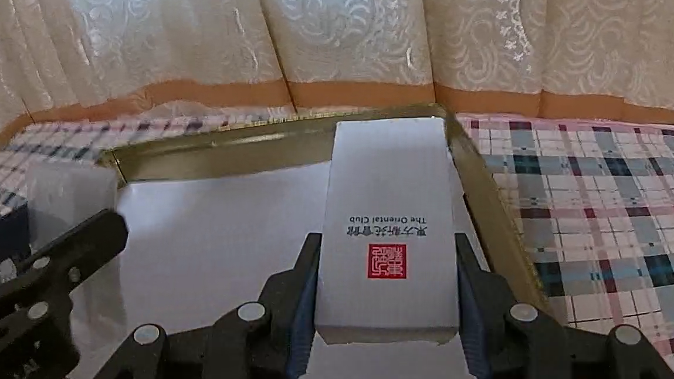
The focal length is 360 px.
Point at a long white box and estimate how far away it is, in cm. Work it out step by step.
Location: (389, 215)
Endpoints: (323, 230), (455, 231)
Size in pixels = √((455 - 323)² + (231 - 230)²) = 132 px
Actual size ≈ 4.0 cm
Depth = focal length × actual size / size in pixels = 360 × 4.0 / 132 = 10.9 cm
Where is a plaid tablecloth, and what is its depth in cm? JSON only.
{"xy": [673, 245], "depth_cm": 18.3}
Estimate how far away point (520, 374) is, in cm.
6.3
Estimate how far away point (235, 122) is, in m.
0.357
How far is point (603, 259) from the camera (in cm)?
18.8
